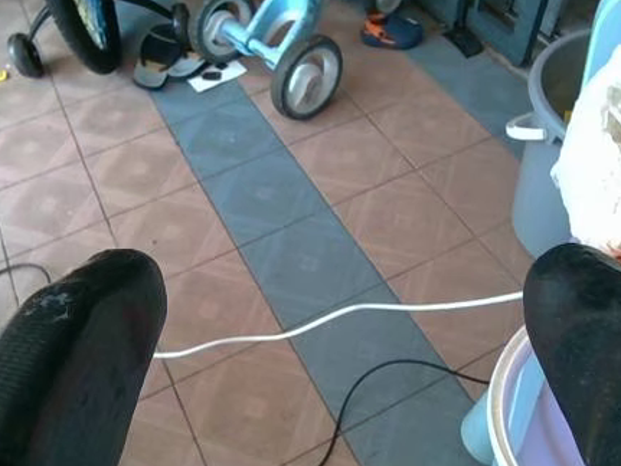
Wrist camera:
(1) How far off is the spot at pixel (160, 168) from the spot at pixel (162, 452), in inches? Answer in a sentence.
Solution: Measured in 3D, the distance from the spot at pixel (162, 452) to the spot at pixel (160, 168) is 21.9 inches.
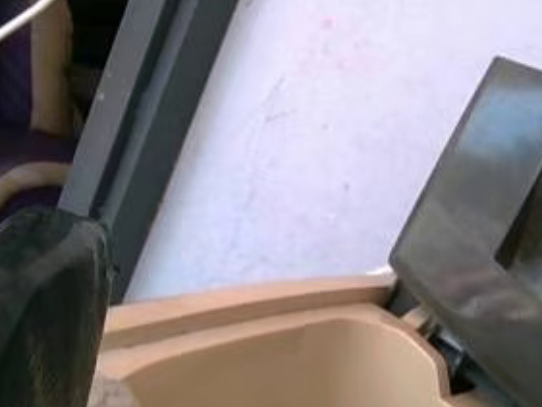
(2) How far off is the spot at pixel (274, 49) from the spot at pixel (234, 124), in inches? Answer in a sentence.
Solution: Measured in 3D, the distance from the spot at pixel (234, 124) to the spot at pixel (274, 49) is 3.3 inches.
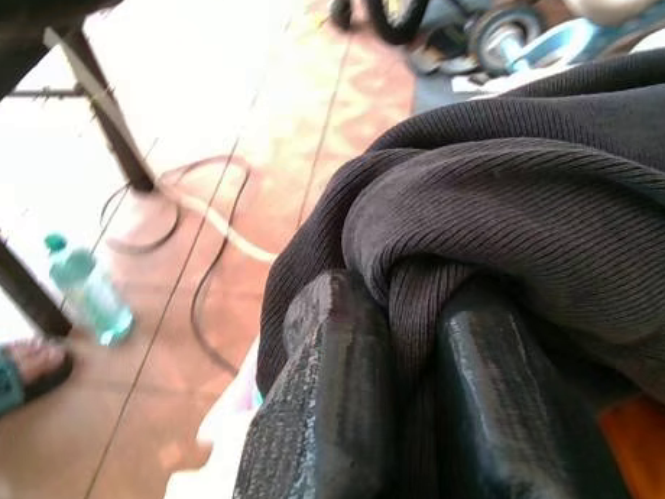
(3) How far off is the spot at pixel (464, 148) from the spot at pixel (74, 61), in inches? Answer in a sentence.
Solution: Measured in 3D, the distance from the spot at pixel (74, 61) to the spot at pixel (464, 148) is 41.2 inches.
